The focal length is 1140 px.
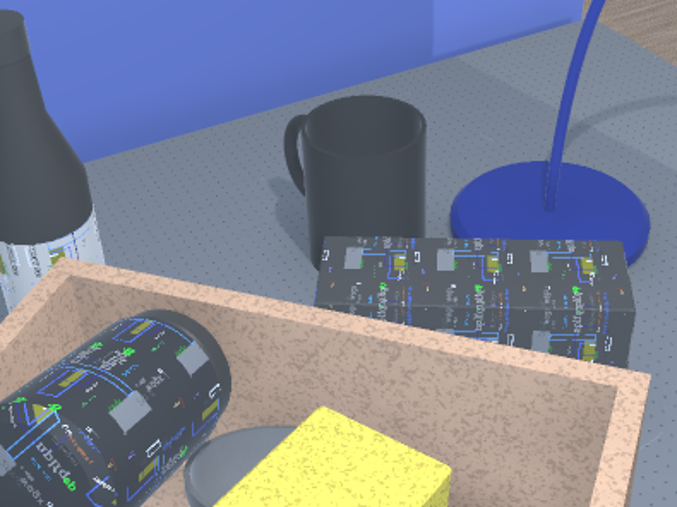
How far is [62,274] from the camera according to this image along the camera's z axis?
1.897ft

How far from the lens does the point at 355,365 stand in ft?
1.787

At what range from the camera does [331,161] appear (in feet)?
2.307

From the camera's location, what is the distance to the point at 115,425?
457 mm

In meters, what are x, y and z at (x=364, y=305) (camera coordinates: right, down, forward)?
(0.014, 0.028, 0.603)

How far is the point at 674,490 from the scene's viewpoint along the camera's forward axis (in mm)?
604

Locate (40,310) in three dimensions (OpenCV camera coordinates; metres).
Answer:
(-0.147, 0.028, 0.558)

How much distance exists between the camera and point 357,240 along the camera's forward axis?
0.649 meters

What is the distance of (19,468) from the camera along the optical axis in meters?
0.451

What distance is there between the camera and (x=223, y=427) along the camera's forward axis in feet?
1.989
